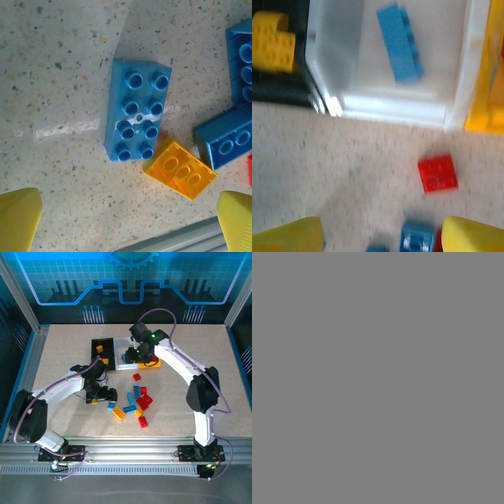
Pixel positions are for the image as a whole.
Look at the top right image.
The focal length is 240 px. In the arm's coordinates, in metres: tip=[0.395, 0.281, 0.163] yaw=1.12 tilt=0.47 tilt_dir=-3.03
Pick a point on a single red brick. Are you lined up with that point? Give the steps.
Single red brick: pixel (438, 173)
Going straight down, the gripper lands at: (417, 168)
Offset right in the image ≈ 0.018 m
Offset up in the image ≈ -0.003 m
Image right, in the arm's axes = (cos(yaw), sin(yaw)) = (cos(1.12), sin(1.12)) = (0.436, 0.900)
Image up, in the arm's axes = (-sin(yaw), cos(yaw)) = (-0.900, 0.436)
Move = offset right × image right + offset up × image up = 0.018 × (0.436, 0.900) + (-0.003) × (-0.900, 0.436) = (0.011, 0.015) m
Target = tip + move = (0.395, 0.281) + (0.011, 0.015) = (0.406, 0.296) m
Distance to move = √(0.011² + 0.015²) = 0.019 m
Lined up (within 0.02 m)? 0.019 < 0.02, so yes
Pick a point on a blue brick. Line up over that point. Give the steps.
Blue brick: pixel (399, 43)
Going straight down, the gripper lands at: (417, 168)
Offset right in the image ≈ -0.013 m
Offset up in the image ≈ 0.109 m
Image right, in the arm's axes = (cos(yaw), sin(yaw)) = (cos(1.12), sin(1.12)) = (0.436, 0.900)
Image up, in the arm's axes = (-sin(yaw), cos(yaw)) = (-0.900, 0.436)
Move = offset right × image right + offset up × image up = -0.013 × (0.436, 0.900) + 0.109 × (-0.900, 0.436) = (-0.104, 0.036) m
Target = tip + move = (0.395, 0.281) + (-0.104, 0.036) = (0.291, 0.317) m
Distance to move = √((-0.104)² + 0.036²) = 0.110 m
Lined up already (within 0.02 m)? 0.110 ≥ 0.02, so no
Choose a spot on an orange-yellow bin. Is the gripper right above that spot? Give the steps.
Orange-yellow bin: pixel (485, 114)
Going straight down, the gripper lands at: (417, 168)
Offset right in the image ≈ 0.052 m
Offset up in the image ≈ 0.048 m
Image right, in the arm's axes = (cos(yaw), sin(yaw)) = (cos(1.12), sin(1.12)) = (0.436, 0.900)
Image up, in the arm's axes = (-sin(yaw), cos(yaw)) = (-0.900, 0.436)
Move = offset right × image right + offset up × image up = 0.052 × (0.436, 0.900) + 0.048 × (-0.900, 0.436) = (-0.021, 0.068) m
Target = tip + move = (0.395, 0.281) + (-0.021, 0.068) = (0.374, 0.349) m
Distance to move = √((-0.021)² + 0.068²) = 0.071 m
Lined up (within 0.02 m)? 0.071 ≥ 0.02, so no
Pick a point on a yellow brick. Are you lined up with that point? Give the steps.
Yellow brick: pixel (272, 41)
Going straight down, the gripper lands at: (417, 168)
Offset right in the image ≈ -0.134 m
Offset up in the image ≈ 0.122 m
Image right, in the arm's axes = (cos(yaw), sin(yaw)) = (cos(1.12), sin(1.12)) = (0.436, 0.900)
Image up, in the arm's axes = (-sin(yaw), cos(yaw)) = (-0.900, 0.436)
Move = offset right × image right + offset up × image up = -0.134 × (0.436, 0.900) + 0.122 × (-0.900, 0.436) = (-0.168, -0.067) m
Target = tip + move = (0.395, 0.281) + (-0.168, -0.067) = (0.227, 0.214) m
Distance to move = √((-0.168)² + (-0.067)²) = 0.181 m
Lined up (within 0.02 m)? 0.181 ≥ 0.02, so no
